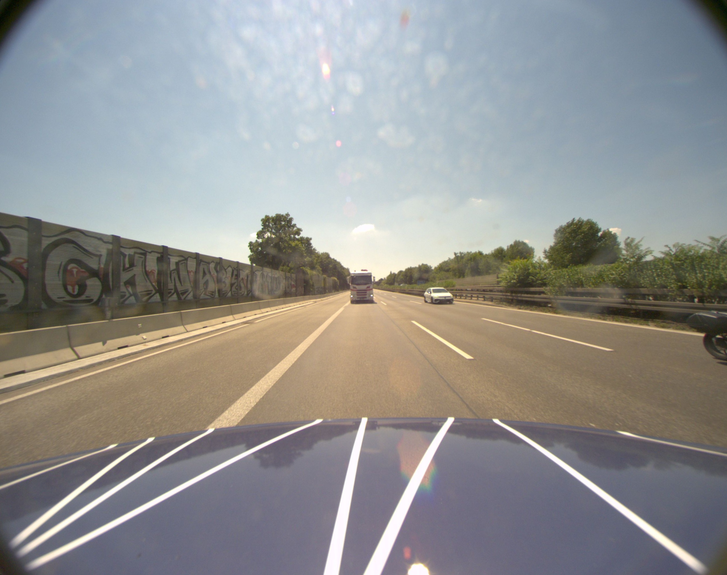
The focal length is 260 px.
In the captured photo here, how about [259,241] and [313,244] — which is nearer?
[259,241]

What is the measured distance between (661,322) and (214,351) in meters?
14.7

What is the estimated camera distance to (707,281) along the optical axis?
7311 millimetres

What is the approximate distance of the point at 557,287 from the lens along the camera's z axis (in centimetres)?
1290

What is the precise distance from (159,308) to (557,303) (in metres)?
17.8

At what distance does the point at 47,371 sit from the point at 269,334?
17.7 feet

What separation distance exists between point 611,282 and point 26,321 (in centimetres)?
1788

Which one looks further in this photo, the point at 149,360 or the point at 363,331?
the point at 363,331

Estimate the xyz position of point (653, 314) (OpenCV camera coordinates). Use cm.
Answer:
(954, 80, 845)

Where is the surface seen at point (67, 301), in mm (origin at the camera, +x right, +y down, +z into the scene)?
(-7957, 309, 6819)

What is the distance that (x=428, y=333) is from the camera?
9.29 metres

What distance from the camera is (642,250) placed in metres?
9.25

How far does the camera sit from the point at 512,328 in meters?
9.87

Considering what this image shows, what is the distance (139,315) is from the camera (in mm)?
9012

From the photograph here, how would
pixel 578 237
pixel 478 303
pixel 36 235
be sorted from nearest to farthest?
pixel 36 235 → pixel 478 303 → pixel 578 237

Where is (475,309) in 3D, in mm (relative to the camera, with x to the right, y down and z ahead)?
(8073, 1368, 18648)

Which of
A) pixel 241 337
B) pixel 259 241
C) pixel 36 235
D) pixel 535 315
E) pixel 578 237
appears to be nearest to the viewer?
pixel 36 235

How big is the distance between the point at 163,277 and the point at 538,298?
1873 centimetres

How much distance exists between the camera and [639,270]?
32.2ft

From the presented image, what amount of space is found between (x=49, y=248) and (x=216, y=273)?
23.6 feet

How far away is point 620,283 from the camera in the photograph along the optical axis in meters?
9.73

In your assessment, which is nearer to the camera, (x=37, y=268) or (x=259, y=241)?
(x=37, y=268)

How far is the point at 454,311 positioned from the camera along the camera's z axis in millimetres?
17173
